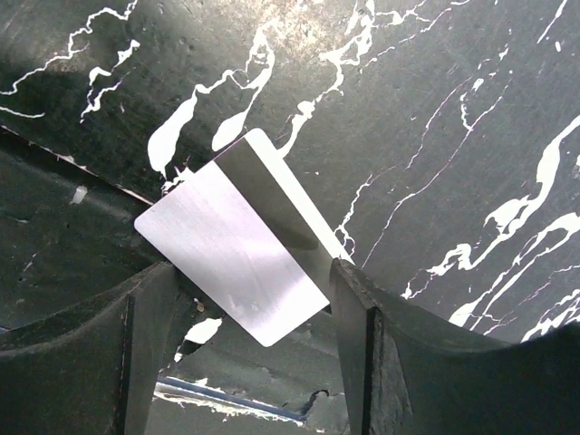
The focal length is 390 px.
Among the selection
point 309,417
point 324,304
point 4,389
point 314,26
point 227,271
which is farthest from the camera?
point 309,417

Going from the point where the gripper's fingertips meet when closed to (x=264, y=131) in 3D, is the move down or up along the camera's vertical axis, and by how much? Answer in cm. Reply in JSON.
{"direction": "up", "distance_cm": 4.8}

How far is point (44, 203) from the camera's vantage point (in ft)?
0.390

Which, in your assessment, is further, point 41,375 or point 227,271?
point 227,271

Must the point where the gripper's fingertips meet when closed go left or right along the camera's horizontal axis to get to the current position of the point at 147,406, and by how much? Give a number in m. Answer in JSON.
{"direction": "left", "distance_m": 0.027}

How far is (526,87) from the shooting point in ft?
0.525

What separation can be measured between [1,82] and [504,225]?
0.206 m

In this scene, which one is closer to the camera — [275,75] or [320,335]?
[275,75]

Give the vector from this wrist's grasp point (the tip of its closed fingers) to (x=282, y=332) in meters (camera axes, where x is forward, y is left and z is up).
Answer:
(0.025, -0.012, -0.032)

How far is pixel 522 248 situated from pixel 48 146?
21.5cm

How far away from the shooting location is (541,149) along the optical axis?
0.586 ft

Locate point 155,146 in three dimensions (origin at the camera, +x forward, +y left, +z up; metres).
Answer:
(0.121, 0.042, 0.022)

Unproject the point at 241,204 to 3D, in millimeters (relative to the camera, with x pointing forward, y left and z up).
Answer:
(137, 17, 5)

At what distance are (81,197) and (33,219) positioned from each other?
0.017m

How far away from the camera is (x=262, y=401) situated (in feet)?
0.641

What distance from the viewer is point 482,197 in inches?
7.08

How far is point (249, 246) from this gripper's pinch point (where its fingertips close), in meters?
0.008

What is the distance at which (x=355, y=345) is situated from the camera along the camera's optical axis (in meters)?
0.108

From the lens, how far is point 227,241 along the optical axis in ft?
0.469

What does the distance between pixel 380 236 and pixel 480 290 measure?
8.0 cm

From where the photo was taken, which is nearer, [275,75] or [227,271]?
[275,75]

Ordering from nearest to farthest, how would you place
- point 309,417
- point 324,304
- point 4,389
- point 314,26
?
point 4,389 → point 314,26 → point 324,304 → point 309,417

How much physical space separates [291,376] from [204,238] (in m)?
0.095

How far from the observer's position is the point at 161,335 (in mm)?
130

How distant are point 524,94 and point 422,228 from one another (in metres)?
0.066

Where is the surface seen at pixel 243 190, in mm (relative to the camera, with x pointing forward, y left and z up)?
(135, 16, 9)

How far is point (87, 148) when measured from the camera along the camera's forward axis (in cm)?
11.5
